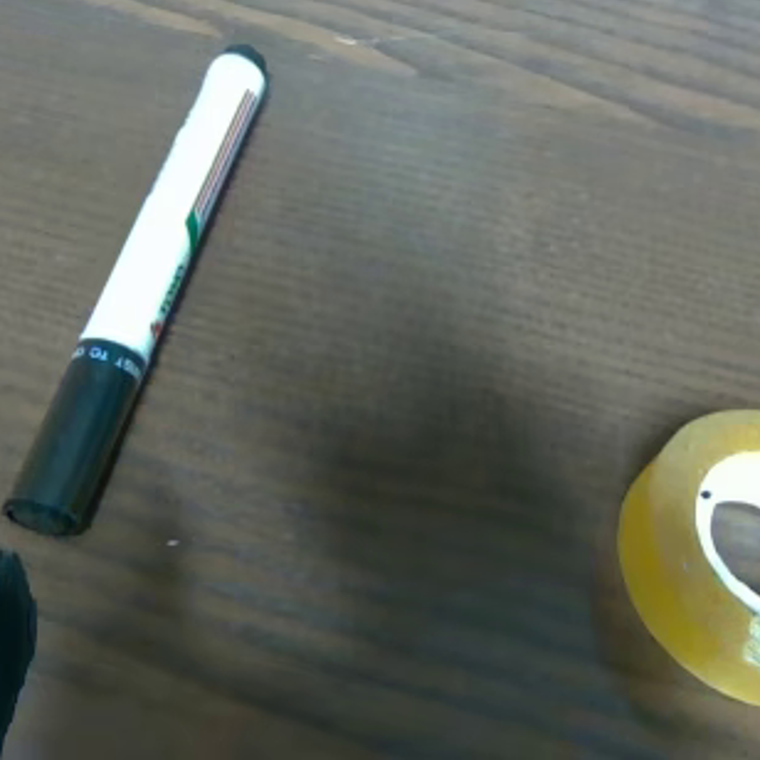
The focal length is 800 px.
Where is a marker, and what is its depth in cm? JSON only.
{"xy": [72, 455], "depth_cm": 16.0}
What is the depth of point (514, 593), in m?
0.164
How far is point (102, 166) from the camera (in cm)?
21.4
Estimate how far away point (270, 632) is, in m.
0.155
